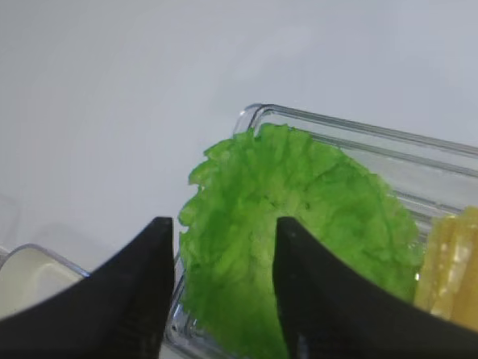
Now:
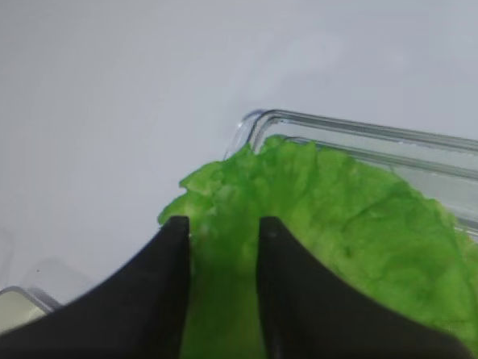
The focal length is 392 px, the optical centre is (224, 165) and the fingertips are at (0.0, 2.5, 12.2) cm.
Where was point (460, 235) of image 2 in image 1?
[392, 200]
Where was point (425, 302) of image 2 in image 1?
[359, 238]
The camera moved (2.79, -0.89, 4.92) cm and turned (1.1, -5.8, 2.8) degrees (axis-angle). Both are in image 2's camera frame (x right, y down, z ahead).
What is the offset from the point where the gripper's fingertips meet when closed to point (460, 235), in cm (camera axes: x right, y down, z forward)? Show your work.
Match in image 1: (392, 200)
Lens distortion: small
Corrected for the turn = (392, 200) rotated by (-1.1, 5.8, -2.8) degrees = (443, 200)
Disparity in y = 200 - 235 = -35 px
Pixels from centre = 200 - 165 = 35 px
Depth = (focal length * move down - pixels from centre * move ahead) / disparity = (392 * (-0.89) - 35 * 4.92) / (-35) = (-348.88 - 172.2) / (-35) = -521.08 / (-35) = 14.9 cm
Right of the camera = (x - centre x) * depth / focal length = (460 - 224) * 14.9 / 392 = 9.0 cm
Down from the camera = (y - centre y) * depth / focal length = (235 - 165) * 14.9 / 392 = 2.7 cm
Offset = (right, down, depth) - fingertips = (9.0, 2.7, 14.9) - (0.0, 2.5, 12.2) = (9.0, 0.2, 2.7) cm
Between the fingers? no
